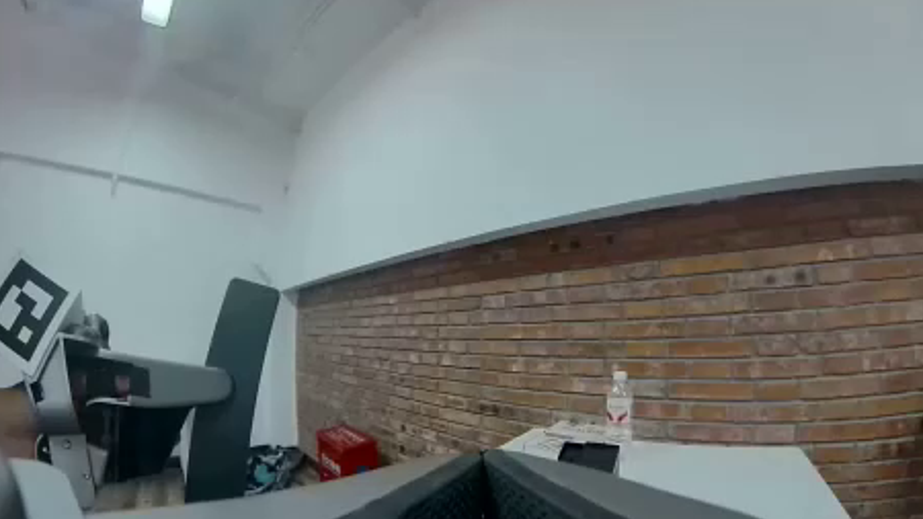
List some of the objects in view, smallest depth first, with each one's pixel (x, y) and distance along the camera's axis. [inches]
- clear plastic bottle: [620, 398], 28.0 in
- red box: [343, 452], 53.0 in

